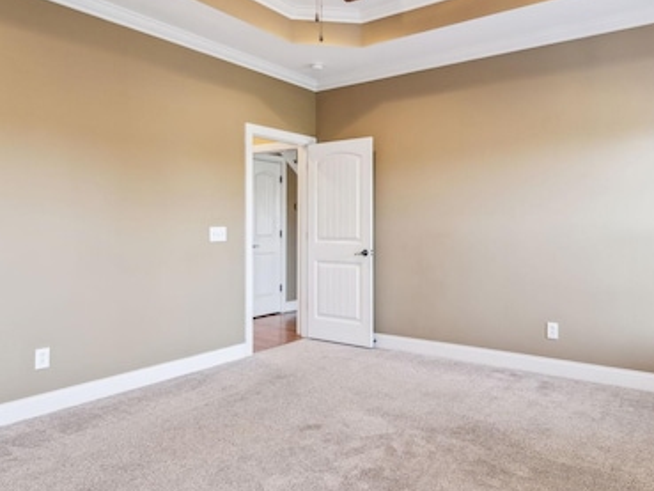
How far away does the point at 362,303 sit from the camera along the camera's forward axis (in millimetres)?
4930

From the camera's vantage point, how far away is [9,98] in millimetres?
3184

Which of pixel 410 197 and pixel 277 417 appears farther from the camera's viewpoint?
pixel 410 197

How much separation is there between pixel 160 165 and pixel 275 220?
318cm

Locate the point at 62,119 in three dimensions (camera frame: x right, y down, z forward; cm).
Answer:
(-176, -86, 343)

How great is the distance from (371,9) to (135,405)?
3.56 meters

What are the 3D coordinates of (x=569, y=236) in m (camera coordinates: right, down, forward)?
(1.97, -0.07, 3.78)

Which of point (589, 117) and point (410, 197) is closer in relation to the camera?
point (589, 117)

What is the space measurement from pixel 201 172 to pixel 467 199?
7.74 ft

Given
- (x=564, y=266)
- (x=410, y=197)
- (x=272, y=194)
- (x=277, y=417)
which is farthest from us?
(x=272, y=194)

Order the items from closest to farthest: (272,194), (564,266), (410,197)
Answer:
(564,266) < (410,197) < (272,194)

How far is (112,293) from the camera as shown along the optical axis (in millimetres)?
3745

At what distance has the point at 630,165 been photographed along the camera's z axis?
3469mm

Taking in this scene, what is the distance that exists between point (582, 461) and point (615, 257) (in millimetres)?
1759

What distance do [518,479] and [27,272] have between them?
314 centimetres

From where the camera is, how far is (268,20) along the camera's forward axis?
13.2 ft

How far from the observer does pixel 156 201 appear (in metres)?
4.01

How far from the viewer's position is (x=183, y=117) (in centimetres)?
415

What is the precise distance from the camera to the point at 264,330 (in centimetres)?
589

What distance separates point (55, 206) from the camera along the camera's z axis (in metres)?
3.42

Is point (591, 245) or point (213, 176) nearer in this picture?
point (591, 245)

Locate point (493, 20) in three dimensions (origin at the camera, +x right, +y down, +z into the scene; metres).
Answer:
(1.29, -1.73, 3.59)

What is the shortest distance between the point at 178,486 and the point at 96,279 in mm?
1797
